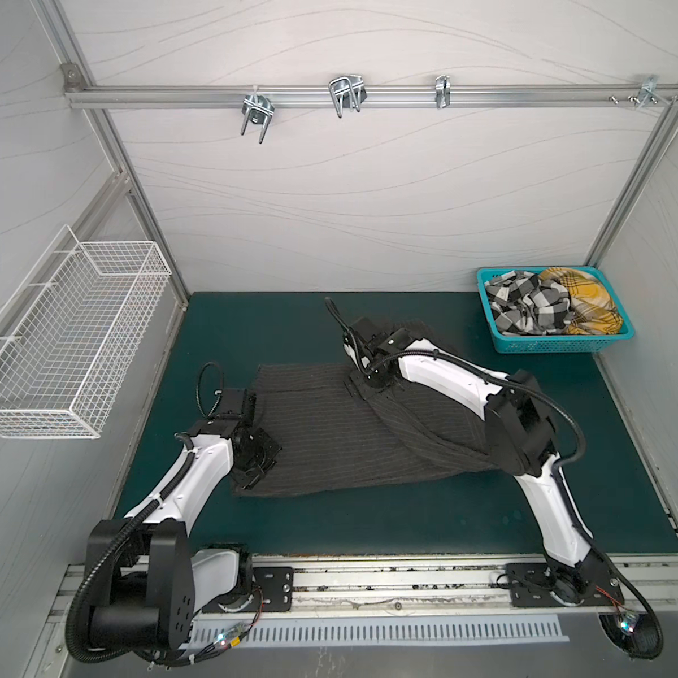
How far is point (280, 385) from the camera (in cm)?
103.5
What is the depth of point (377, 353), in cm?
72.7
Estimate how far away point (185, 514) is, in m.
0.469
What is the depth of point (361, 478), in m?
0.882
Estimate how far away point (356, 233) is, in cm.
111.6
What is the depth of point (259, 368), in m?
1.070
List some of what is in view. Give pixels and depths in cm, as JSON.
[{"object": "black white checked shirt", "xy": [522, 303], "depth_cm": 111.9}, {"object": "teal plastic basket", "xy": [506, 344], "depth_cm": 106.5}]
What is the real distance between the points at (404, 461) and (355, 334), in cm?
33.0
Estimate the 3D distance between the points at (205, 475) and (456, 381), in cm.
37.6
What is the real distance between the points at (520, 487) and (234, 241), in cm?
91.4
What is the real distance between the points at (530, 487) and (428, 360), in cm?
23.7
